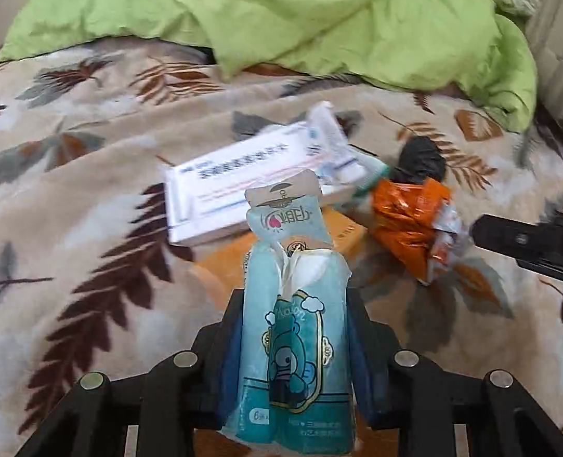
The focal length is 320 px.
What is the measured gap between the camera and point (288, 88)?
388mm

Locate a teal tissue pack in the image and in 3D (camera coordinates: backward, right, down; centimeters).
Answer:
[293, 353], at (-9.3, 0.3, 3.8)

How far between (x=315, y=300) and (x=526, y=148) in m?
0.532

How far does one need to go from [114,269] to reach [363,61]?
1.575ft

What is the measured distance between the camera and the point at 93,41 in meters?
0.388

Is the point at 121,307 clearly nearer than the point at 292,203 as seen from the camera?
No

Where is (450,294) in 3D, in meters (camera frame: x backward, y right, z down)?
(-0.207, 0.123, 0.050)

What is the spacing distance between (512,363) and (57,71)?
0.611m

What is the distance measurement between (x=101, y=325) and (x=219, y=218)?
0.093 m

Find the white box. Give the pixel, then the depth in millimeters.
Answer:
[246, 192], 135 millimeters

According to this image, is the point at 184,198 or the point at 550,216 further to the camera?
the point at 550,216

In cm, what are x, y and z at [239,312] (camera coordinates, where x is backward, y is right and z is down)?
(-10.2, -1.4, 2.8)

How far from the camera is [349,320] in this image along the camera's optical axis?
9.9 centimetres

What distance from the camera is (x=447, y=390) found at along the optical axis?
0.063 m

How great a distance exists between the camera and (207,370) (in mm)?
77

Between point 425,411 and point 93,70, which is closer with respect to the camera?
point 425,411

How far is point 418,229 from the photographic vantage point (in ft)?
0.662

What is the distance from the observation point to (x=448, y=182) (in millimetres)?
305

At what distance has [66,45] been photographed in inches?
14.57

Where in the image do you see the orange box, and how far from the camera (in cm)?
(225, 270), 16.7 cm
